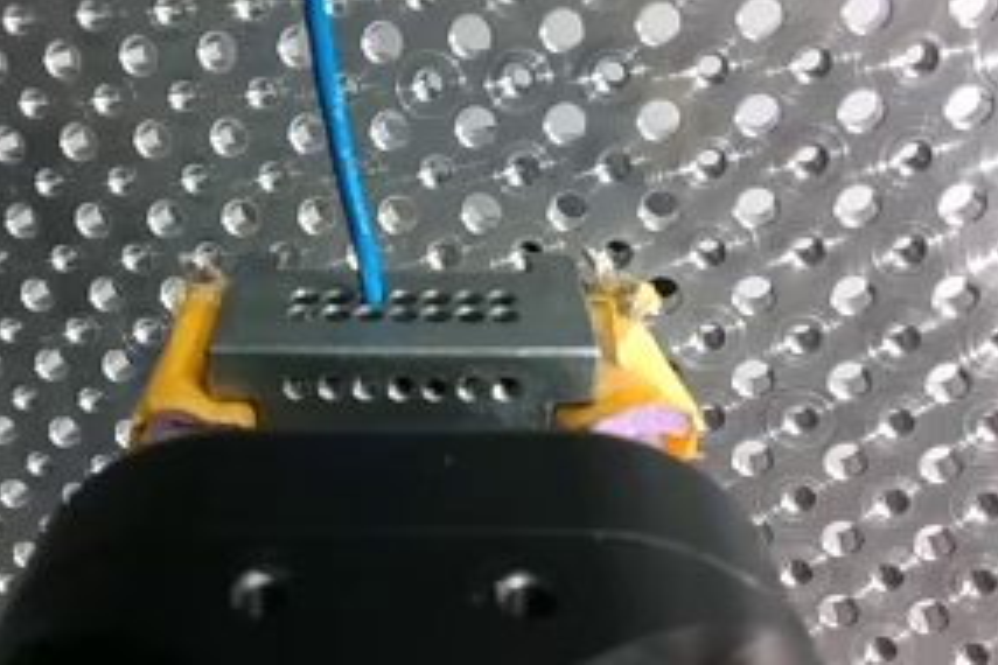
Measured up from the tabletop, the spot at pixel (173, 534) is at 171 mm.
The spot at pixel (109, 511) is 169 mm above the tabletop.
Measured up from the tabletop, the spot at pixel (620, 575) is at 168 mm.
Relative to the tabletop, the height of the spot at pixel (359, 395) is 130 mm.
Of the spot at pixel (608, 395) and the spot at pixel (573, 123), the spot at pixel (573, 123) is lower.
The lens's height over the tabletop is 232 mm.
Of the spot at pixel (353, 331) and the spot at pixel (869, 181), the spot at pixel (869, 181) is lower.
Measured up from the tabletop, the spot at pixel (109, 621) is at 179 mm.
